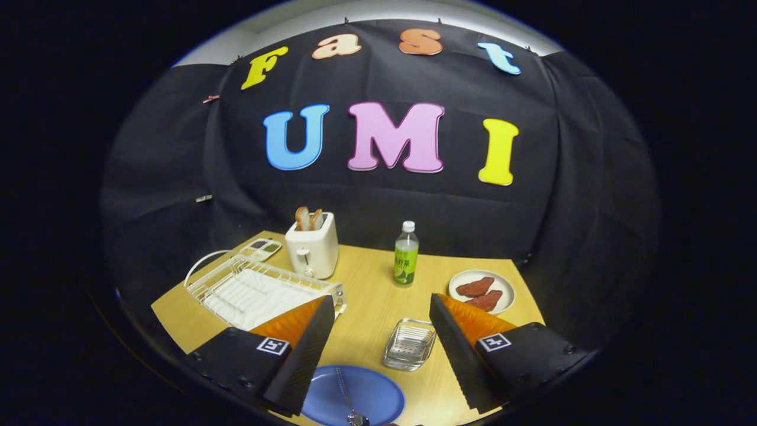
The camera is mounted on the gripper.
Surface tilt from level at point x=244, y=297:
3°
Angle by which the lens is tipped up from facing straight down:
67°
